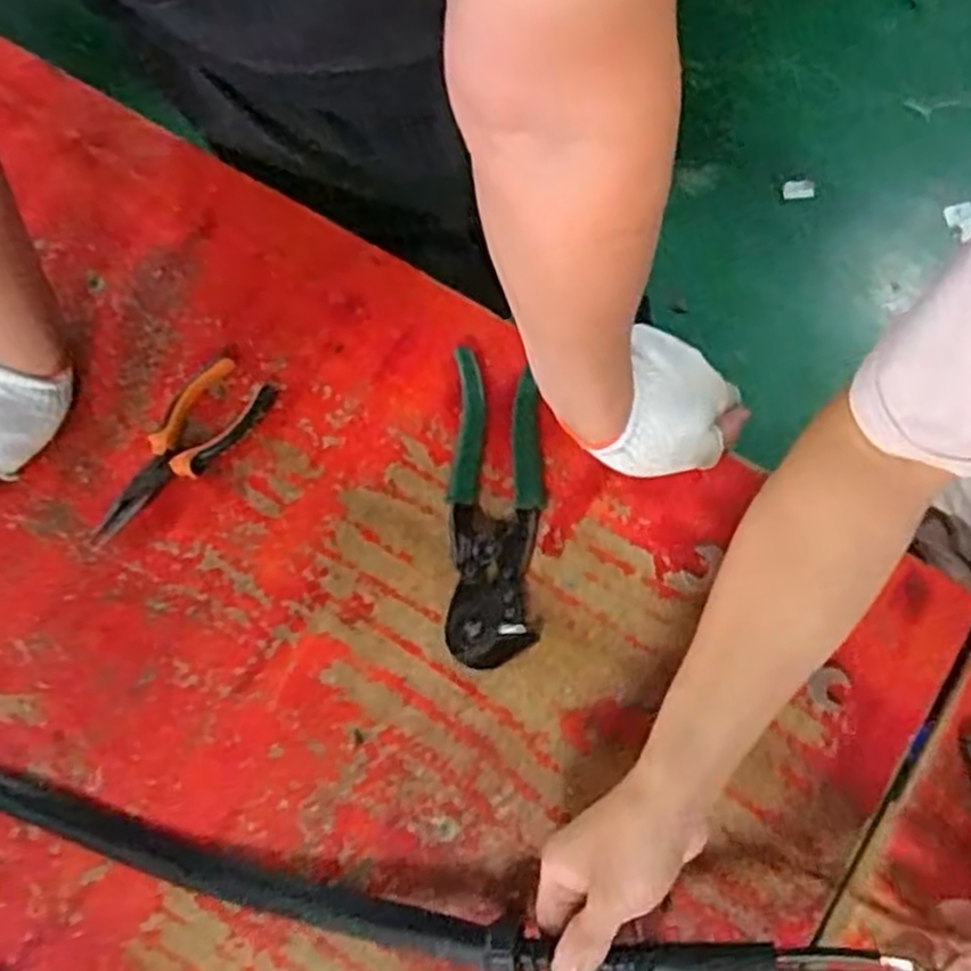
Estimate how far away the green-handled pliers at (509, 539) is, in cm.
58.9
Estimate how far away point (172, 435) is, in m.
0.600
